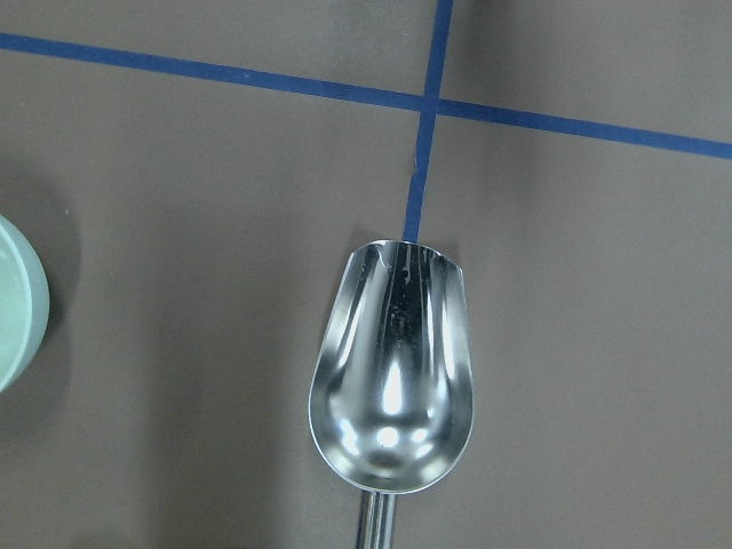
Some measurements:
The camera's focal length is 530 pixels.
- is pixel 494,125 closer than 20 cm to the camera
(yes/no)
- no
- Range to pixel 93,245? In centimeters, please.
- 34.0 cm
- depth from camera for pixel 379,267
In centimeters, please.
- 32.9 cm
- How far does the camera sit from pixel 142,46? In centimeters, please.
- 33.5 cm
- Along the viewing direction, how far away is pixel 428,159? In centimeters, please.
- 34.3 cm
- Tell me how far into the scene pixel 311,501 sits, measured from the camera. In centimeters, please.
- 34.8 cm
